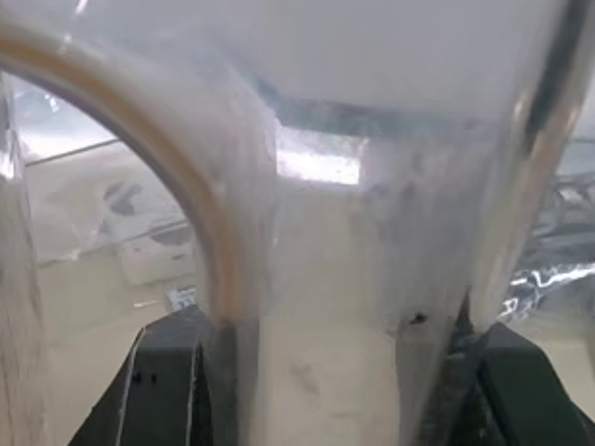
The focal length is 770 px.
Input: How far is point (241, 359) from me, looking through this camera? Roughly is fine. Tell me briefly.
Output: Along the camera's viewing axis, point (241, 359) is 7 centimeters out.
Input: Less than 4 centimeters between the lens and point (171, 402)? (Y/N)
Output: N
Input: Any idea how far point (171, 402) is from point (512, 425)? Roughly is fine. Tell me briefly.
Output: As the crow flies, point (171, 402) to point (512, 425) is 3 centimeters.
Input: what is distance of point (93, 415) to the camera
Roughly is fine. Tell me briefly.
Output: The camera is separated from point (93, 415) by 7 centimeters.
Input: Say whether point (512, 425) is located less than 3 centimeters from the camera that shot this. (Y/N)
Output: N
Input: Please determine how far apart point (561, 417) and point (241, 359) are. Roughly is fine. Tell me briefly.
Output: As the crow flies, point (561, 417) to point (241, 359) is 3 centimeters.
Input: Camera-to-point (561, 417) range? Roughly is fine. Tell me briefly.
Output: Seen from the camera, point (561, 417) lies at a depth of 7 centimeters.
